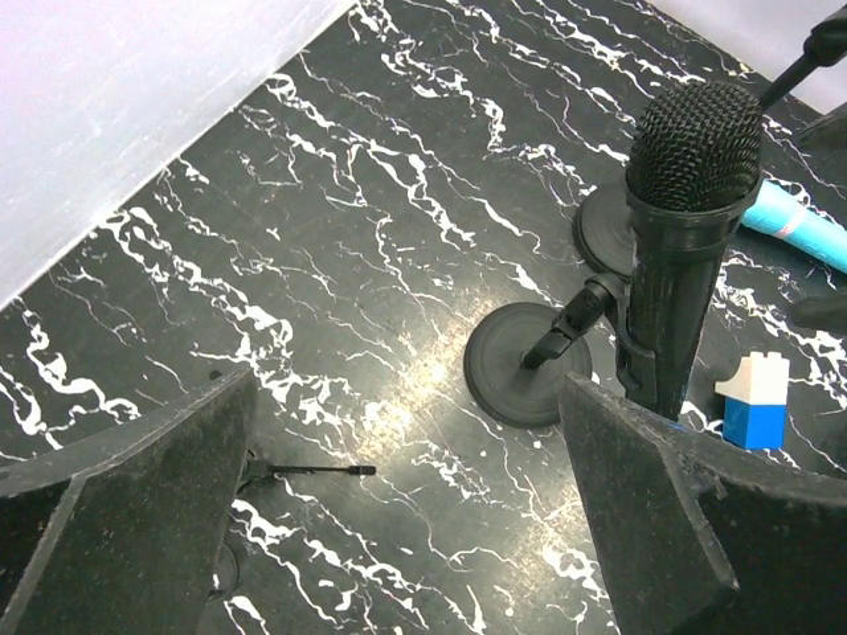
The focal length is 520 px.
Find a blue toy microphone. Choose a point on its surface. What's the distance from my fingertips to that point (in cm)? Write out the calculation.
Where the fingertips would meet: pixel (407, 385), depth ≈ 14.9 cm
Blue toy microphone: pixel (777, 214), depth ≈ 49.3 cm
Ahead = object depth - fingertip depth = 49.3 - 14.9 = 34.4 cm
Right of the fingertips ≈ 35.2 cm
Down from the fingertips ≈ -12.1 cm
Distance = √(ahead² + right² + down²) = √(34.4² + 35.2² + (-12.1)²) = 50.7 cm
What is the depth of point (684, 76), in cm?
58.1
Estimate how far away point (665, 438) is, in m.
0.095
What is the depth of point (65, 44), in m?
0.369
